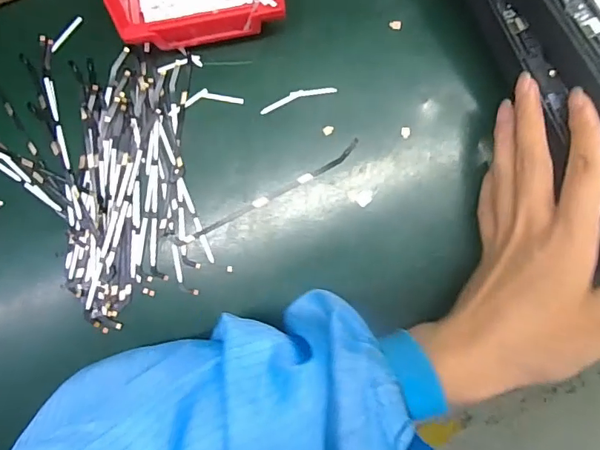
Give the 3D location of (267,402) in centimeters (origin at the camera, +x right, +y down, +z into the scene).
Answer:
(-1.6, 8.5, 23.4)

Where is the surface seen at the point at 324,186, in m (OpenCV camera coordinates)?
(0.016, -0.026, 0.320)

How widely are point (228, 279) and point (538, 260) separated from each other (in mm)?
182

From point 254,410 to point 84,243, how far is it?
0.170 meters

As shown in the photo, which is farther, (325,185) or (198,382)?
(325,185)

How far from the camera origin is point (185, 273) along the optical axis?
12.63 inches

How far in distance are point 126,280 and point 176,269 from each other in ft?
0.115

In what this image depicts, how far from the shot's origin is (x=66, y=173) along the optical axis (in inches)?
12.66

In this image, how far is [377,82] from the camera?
1.066 feet

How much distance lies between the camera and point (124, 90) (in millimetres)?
321

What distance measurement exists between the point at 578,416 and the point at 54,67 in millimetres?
1118

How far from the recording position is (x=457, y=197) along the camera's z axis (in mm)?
314

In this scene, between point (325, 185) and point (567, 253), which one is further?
point (325, 185)

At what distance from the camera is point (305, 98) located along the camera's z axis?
323 mm

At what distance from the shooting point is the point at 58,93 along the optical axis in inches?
12.75

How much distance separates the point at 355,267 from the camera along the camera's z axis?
0.321 metres

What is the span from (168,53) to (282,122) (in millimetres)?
93

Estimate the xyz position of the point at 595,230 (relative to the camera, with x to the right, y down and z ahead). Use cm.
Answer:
(14.5, 0.2, 24.6)

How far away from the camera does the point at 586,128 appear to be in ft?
0.836

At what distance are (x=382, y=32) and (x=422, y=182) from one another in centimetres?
10.7

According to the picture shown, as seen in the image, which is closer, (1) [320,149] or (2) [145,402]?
(2) [145,402]
